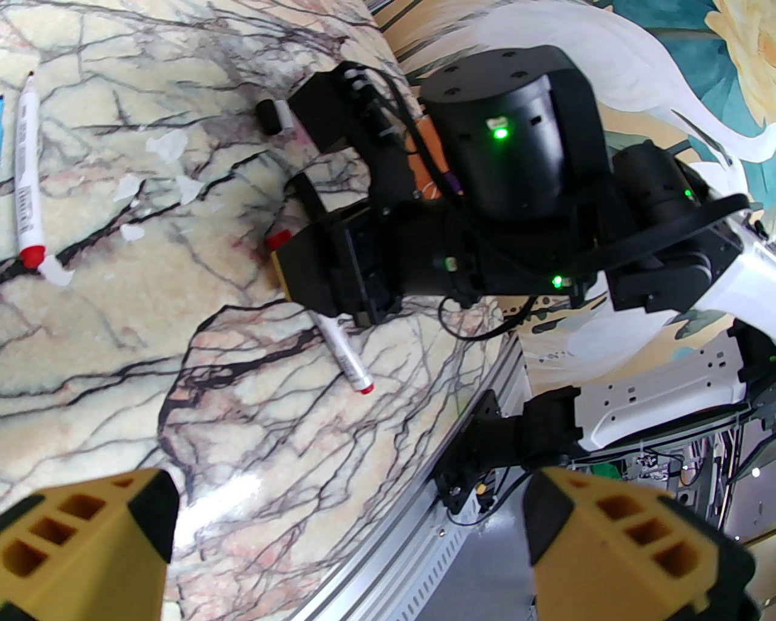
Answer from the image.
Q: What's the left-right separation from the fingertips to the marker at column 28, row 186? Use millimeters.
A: Just about 156 mm left.
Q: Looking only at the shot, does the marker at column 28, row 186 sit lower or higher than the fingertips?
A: The marker at column 28, row 186 is higher in the shot.
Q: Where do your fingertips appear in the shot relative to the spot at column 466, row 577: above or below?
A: In the shot, the fingertips are above the spot at column 466, row 577.
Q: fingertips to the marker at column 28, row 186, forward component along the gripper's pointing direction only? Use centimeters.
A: Approx. 10.2 cm.
